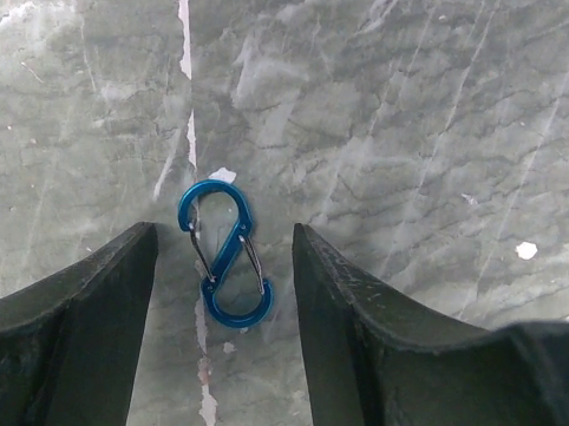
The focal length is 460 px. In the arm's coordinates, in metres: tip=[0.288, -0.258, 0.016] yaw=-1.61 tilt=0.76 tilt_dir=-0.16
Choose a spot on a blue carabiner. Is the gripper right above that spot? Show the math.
Blue carabiner: pixel (239, 240)
Spot straight below the gripper: (245, 235)
Offset right in the picture: about -0.002 m
Offset up in the picture: about -0.002 m
Picture right, in the arm's axes = (cos(yaw), sin(yaw)) = (cos(-1.61), sin(-1.61)) = (-0.039, -0.999)
Picture up, in the arm's axes = (-sin(yaw), cos(yaw)) = (0.999, -0.039)
Move = offset right * picture right + offset up * picture up = -0.002 * (-0.039, -0.999) + (-0.002) * (0.999, -0.039) = (-0.002, 0.002) m
Goal = tip + move = (0.288, -0.258) + (-0.002, 0.002) = (0.286, -0.256) m
Length of the move = sqrt((-0.002)^2 + 0.002^2) = 0.003 m
Lined up (within 0.02 m)? 0.003 < 0.02, so yes
